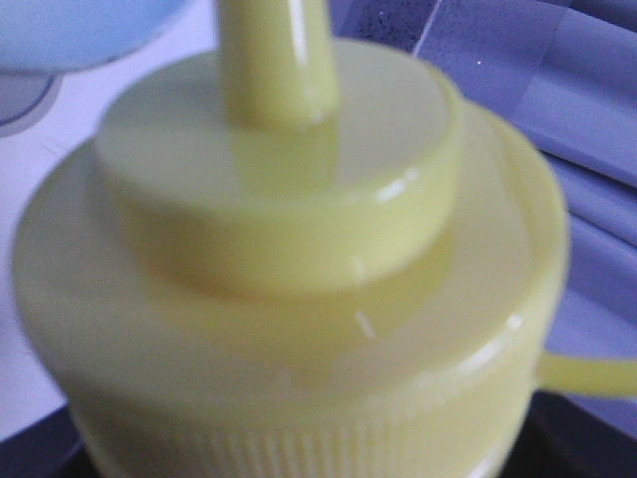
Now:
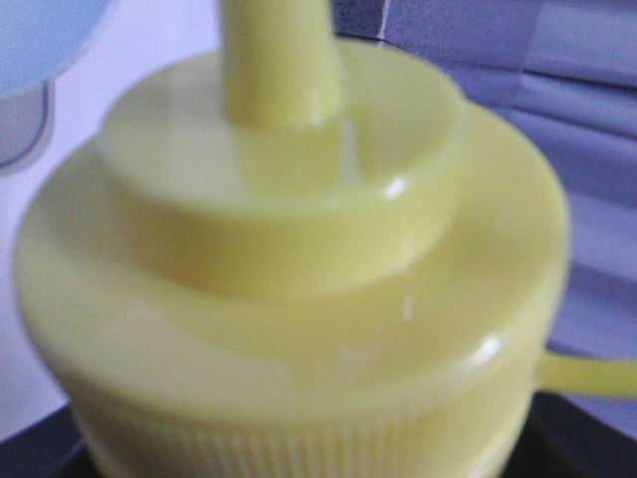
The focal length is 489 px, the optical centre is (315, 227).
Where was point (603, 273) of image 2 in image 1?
hidden
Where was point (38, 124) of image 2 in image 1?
[42, 86]
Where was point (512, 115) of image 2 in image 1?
hidden
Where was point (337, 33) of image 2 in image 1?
hidden
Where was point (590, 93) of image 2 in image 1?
[555, 173]
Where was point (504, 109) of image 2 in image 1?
hidden
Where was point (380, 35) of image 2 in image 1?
hidden
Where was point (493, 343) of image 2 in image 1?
moved
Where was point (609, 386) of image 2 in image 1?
moved
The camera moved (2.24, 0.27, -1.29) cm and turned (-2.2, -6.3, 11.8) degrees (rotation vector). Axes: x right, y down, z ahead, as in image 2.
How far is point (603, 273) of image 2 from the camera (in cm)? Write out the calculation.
In image 1: hidden, so can't triangulate
Estimated depth ~ 83.5 cm
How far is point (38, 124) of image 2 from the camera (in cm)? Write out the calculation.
In image 1: (42, 86)
Lens distortion: small
With the camera's turn undone = (42, 86) rotated by (2.2, 6.3, -11.8) degrees = (83, 125)
Parallax in x = 83 - 38 = 45 px
Pixels from centre = 83 - 315 = -232 px
Depth = (focal length * move right - pixels from centre * move ahead) / parallax = (489 * 2.24 - (-232) * (-1.29)) / 45 = (1095.36 - 299.28) / 45 = 796.08 / 45 = 17.7 cm
